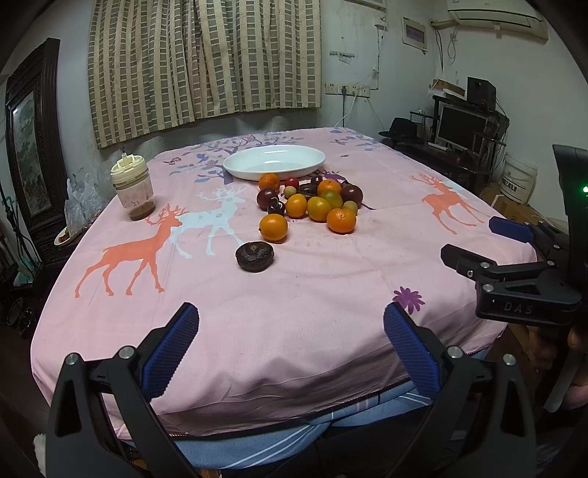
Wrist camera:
1. In this picture, how far from the camera is the pink deer-print cloth (centimetres)? A rough figure will do. Answer in a sentence.
Seen from the camera, the pink deer-print cloth lies at a depth of 18 centimeters.
2. Next, the distance between the monitor near (458, 123) and the jar near (129, 175). [centimetres] A rough figure will do. Answer in a sentence.
The segment joining the monitor near (458, 123) and the jar near (129, 175) has a length of 185 centimeters.
3. Before I pick it up, is the orange near (341, 221) wider than 6 centimeters? Yes or no?
no
4. The jar and the white oval dish near (284, 160): which one is nearer to the camera? Answer in a sentence.
Measured from the camera, the closer of the jar and the white oval dish near (284, 160) is the jar.
5. Compute the norm of the vector from the pink deer-print cloth near (290, 341) to the orange near (341, 221). [centimetres] A rough figure will do. Answer in a sentence.
The estimated distance from the orange near (341, 221) to the pink deer-print cloth near (290, 341) is 19 centimeters.
